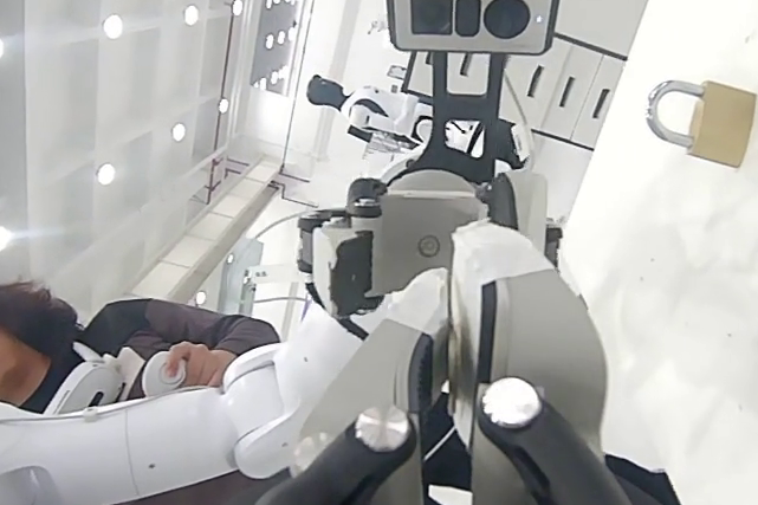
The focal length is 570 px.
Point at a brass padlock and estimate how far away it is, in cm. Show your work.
Pixel: (724, 111)
Endpoints: (689, 152), (710, 80)
Apparent size = √((710 − 689)² + (152 − 80)²) = 75 px
Physical size ≈ 4.3 cm
Distance from the camera = focal length × physical size ÷ apparent size = 570 × 4.3 ÷ 75 = 32.7 cm
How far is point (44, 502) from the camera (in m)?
0.483
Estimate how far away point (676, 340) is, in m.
0.355
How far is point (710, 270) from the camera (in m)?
0.336
